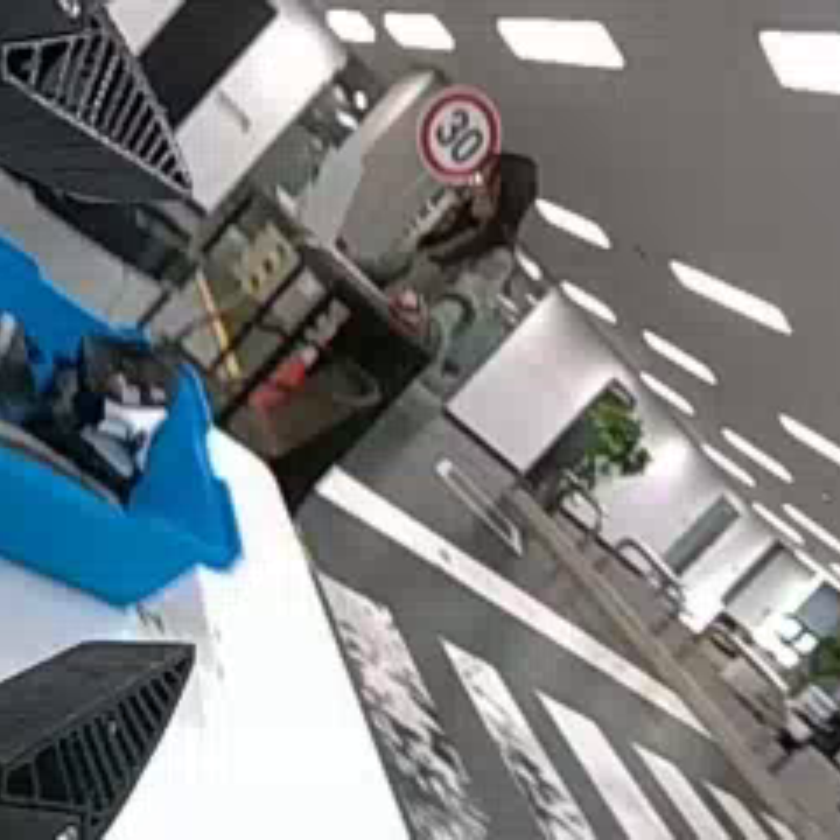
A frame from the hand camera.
Prompt: Edge to edge, how wide is the round red-rimmed sign @ (460, 134) (m)?
Response: 0.41 meters.

